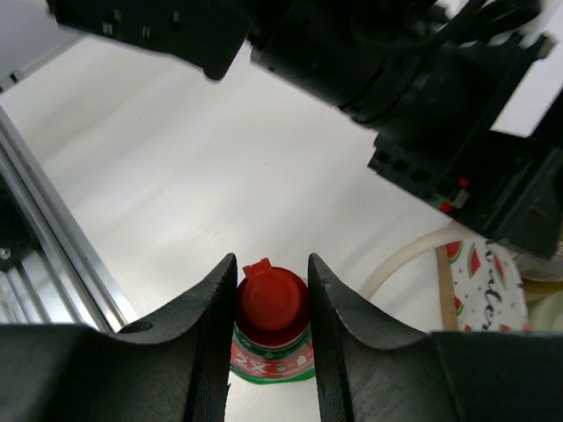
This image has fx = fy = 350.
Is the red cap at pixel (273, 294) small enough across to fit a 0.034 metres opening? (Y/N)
Y.
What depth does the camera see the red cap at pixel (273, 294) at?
Approximately 115 millimetres.
